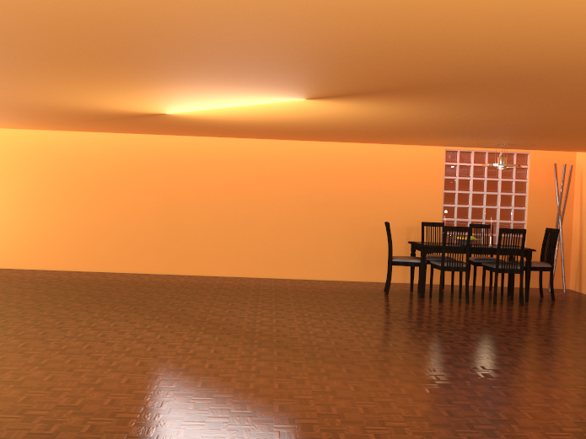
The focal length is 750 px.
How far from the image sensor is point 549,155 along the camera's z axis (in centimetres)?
948

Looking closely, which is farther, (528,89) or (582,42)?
(528,89)

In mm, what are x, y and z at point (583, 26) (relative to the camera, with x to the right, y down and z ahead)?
(1057, -702, 2723)

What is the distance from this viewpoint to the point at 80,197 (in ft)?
30.6

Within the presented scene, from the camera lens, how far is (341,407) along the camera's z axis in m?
3.77

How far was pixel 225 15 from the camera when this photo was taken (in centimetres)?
276

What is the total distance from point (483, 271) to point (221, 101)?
411 cm

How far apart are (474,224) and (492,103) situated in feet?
13.9

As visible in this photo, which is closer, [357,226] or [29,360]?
[29,360]

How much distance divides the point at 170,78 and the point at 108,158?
5.18m

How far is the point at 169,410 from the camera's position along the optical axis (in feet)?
11.8

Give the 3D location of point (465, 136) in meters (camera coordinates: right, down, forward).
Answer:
(1.74, -0.83, 7.55)

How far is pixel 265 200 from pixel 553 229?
3.43m

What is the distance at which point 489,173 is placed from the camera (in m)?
9.47

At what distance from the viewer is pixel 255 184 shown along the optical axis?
9.38 m

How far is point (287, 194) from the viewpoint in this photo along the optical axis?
9.39 meters

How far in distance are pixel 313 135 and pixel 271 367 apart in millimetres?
3957

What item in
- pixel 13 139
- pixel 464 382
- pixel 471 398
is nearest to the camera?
pixel 471 398

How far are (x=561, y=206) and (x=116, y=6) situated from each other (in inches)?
313

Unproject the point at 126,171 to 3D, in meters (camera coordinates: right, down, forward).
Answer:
(-2.07, -0.60, 9.32)

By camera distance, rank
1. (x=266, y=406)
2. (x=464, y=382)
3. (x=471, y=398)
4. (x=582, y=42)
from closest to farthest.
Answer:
(x=582, y=42)
(x=266, y=406)
(x=471, y=398)
(x=464, y=382)

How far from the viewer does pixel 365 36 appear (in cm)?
303

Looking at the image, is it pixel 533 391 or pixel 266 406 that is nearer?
pixel 266 406
